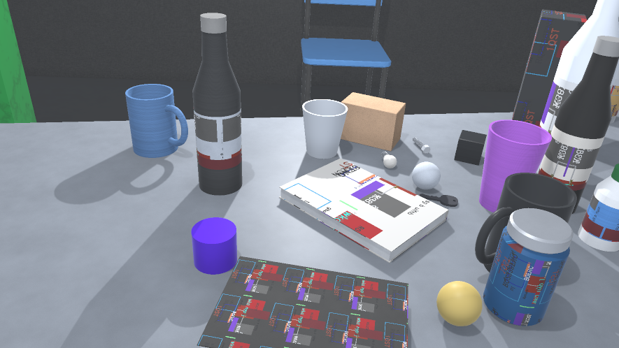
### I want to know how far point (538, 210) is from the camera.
47.1cm.

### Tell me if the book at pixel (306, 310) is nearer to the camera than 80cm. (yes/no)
Yes.

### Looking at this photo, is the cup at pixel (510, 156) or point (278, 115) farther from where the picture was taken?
Point (278, 115).

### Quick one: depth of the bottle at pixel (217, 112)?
60.2cm.

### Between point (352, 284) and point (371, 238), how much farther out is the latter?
9.5cm.

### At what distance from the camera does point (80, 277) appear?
51.1cm.

